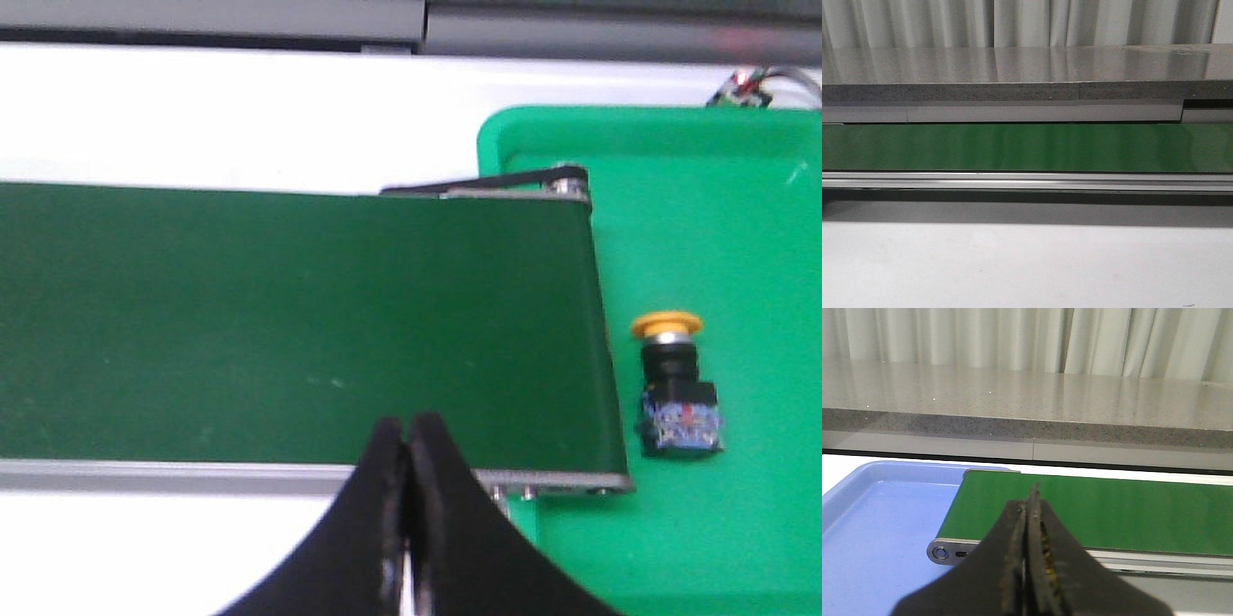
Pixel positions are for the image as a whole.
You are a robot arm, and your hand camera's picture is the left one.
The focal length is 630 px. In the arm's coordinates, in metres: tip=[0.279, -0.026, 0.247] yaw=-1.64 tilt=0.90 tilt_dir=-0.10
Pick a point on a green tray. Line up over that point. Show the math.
Green tray: pixel (770, 538)
Where the gripper would land: (408, 599)
Offset right in the image: about 0.185 m
Offset up in the image: about 0.026 m
Image right, in the arm's axes = (cos(yaw), sin(yaw)) = (cos(-1.64), sin(-1.64)) = (-0.069, -0.998)
Image up, in the arm's axes = (-sin(yaw), cos(yaw)) = (0.998, -0.069)
Move = offset right * image right + offset up * image up = 0.185 * (-0.069, -0.998) + 0.026 * (0.998, -0.069) = (0.013, -0.186) m
Goal = tip + move = (0.279, -0.026) + (0.013, -0.186) = (0.292, -0.212) m
Length of the move = sqrt(0.013^2 + (-0.186)^2) = 0.186 m
Lined up before moving (within 0.02 m)? 0.186 >= 0.02, so no
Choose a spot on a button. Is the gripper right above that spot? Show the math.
Button: pixel (673, 384)
Where the gripper would land: (408, 599)
Offset right in the image: about 0.139 m
Offset up in the image: about 0.096 m
Image right, in the arm's axes = (cos(yaw), sin(yaw)) = (cos(-1.64), sin(-1.64)) = (-0.069, -0.998)
Image up, in the arm's axes = (-sin(yaw), cos(yaw)) = (0.998, -0.069)
Move = offset right * image right + offset up * image up = 0.139 * (-0.069, -0.998) + 0.096 * (0.998, -0.069) = (0.086, -0.145) m
Goal = tip + move = (0.279, -0.026) + (0.086, -0.145) = (0.365, -0.171) m
Length of the move = sqrt(0.086^2 + (-0.145)^2) = 0.169 m
Lined up (within 0.02 m)? 0.169 >= 0.02, so no
